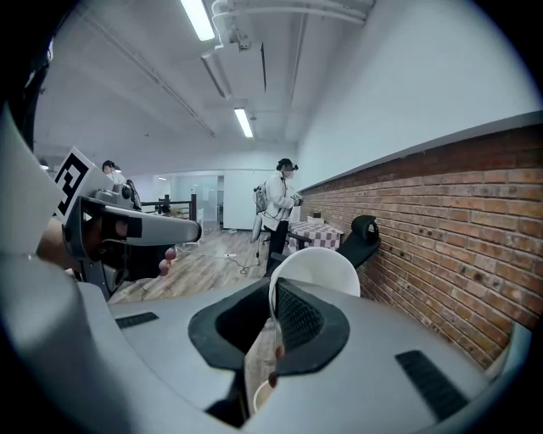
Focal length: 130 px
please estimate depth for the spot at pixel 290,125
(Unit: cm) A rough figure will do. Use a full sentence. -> From where the picture was taken, the spot at pixel 290,125 is about 296cm away.
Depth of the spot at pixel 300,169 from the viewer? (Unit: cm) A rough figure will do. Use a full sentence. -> The spot at pixel 300,169 has a depth from the camera of 337cm.
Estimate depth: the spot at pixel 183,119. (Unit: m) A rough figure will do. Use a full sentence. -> Seen from the camera, the spot at pixel 183,119 lies at a depth of 2.74m.
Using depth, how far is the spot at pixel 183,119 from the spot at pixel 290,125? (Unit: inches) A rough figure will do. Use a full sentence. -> The actual distance between the spot at pixel 183,119 and the spot at pixel 290,125 is close to 122in.
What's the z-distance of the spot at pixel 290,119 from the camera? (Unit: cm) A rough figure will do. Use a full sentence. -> The estimated depth of the spot at pixel 290,119 from the camera is 268cm.
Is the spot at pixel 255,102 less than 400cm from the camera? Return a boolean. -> True
